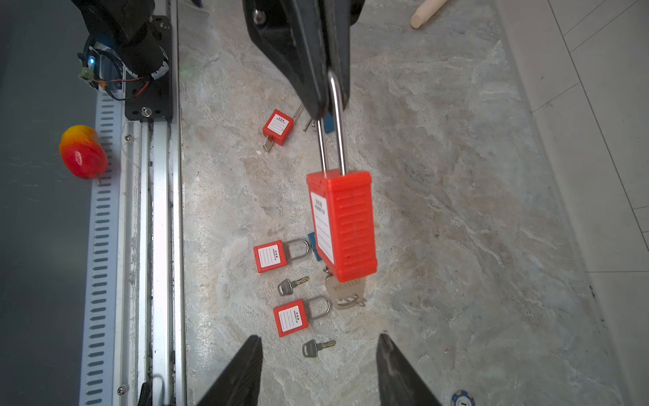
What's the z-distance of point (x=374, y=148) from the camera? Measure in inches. 17.1 in
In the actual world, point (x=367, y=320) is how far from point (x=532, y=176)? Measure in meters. 0.439 m
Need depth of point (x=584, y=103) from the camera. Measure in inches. 17.1 in
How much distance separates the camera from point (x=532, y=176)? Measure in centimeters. 46.3 cm
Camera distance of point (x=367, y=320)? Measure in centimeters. 37.0 cm
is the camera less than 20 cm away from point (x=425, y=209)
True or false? False
